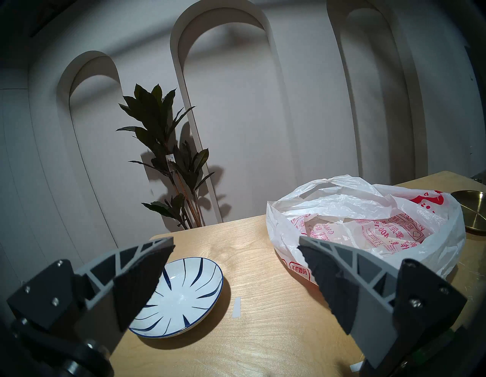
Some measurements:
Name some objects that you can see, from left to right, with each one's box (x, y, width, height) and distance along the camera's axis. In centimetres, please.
green potted plant: [116, 84, 98, 145], 144.1 cm
blue and white plate: [129, 257, 94, 81], 37.3 cm
white tape piece: [232, 297, 9, 21], 30.0 cm
white plastic bag: [266, 175, 200, 109], 35.5 cm

